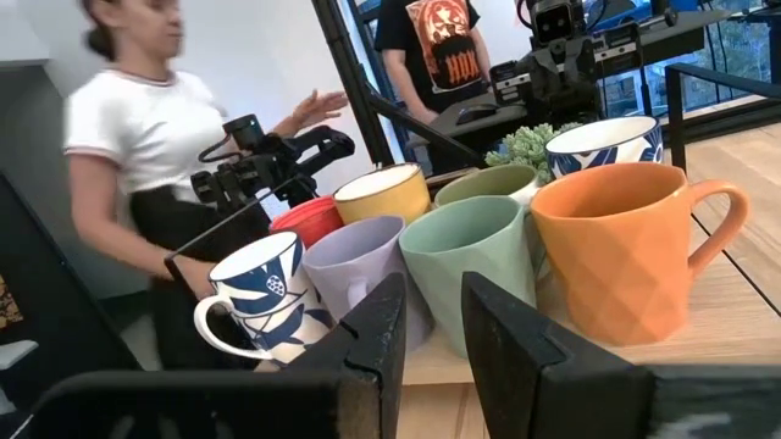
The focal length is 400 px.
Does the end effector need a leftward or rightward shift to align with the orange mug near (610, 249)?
Relative to my fingers, the orange mug near (610, 249) is on my right.
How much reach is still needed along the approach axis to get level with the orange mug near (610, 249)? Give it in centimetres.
Only counting the approach direction, the orange mug near (610, 249) is forward of the fingertip plane by 10.6 cm.
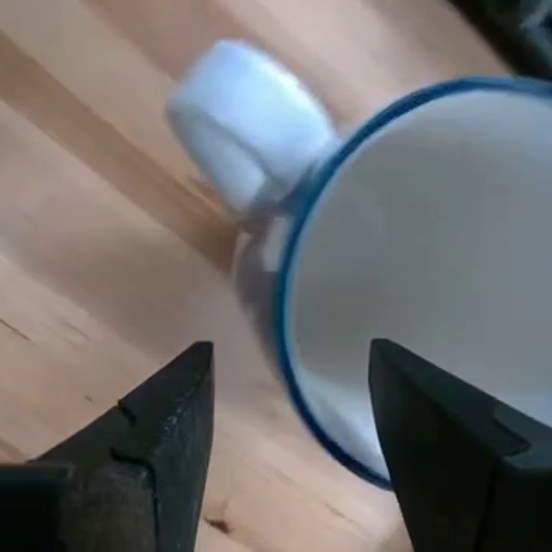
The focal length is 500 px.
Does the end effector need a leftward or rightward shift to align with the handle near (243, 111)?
Relative to my fingers, the handle near (243, 111) is on my left.
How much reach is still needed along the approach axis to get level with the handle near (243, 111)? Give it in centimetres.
Only counting the approach direction, the handle near (243, 111) is forward of the fingertip plane by 1.8 cm.
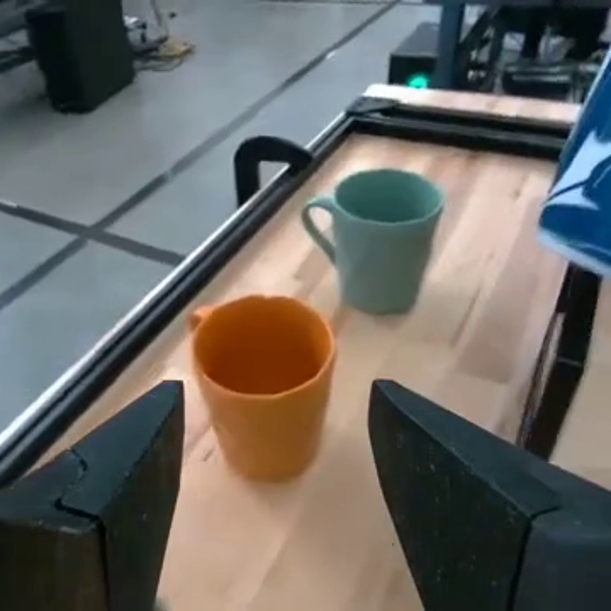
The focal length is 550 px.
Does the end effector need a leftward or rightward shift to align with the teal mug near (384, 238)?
Relative to my fingers, the teal mug near (384, 238) is on my right.
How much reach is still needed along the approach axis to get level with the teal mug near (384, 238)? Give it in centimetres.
Only counting the approach direction, the teal mug near (384, 238) is forward of the fingertip plane by 31.9 cm.
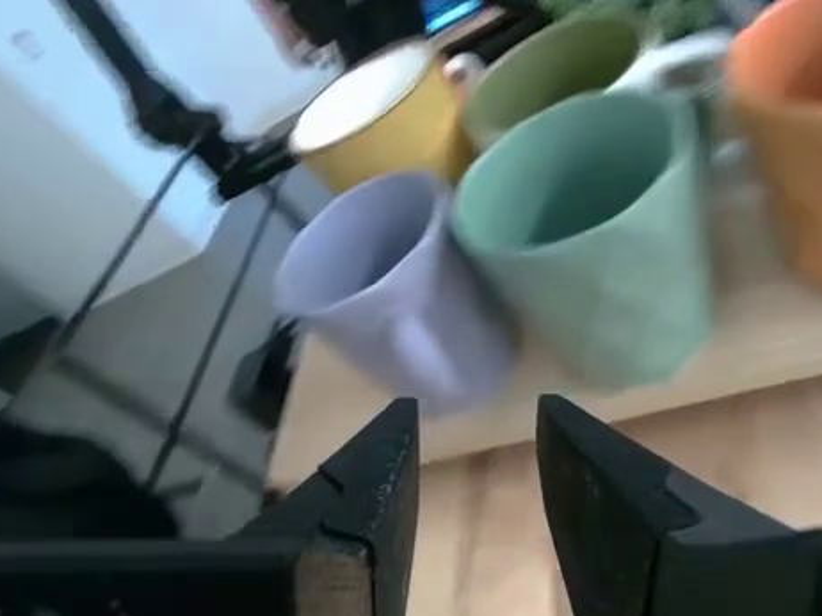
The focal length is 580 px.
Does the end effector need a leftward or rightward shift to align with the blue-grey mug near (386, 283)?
Relative to my fingers, the blue-grey mug near (386, 283) is on my left.
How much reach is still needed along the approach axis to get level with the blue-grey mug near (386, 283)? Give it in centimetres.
Only counting the approach direction, the blue-grey mug near (386, 283) is forward of the fingertip plane by 11.7 cm.
